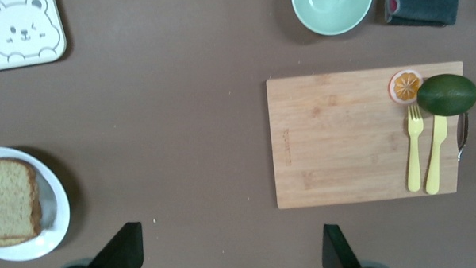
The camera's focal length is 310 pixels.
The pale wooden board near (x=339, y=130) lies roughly 399 millimetres from the fingertips.
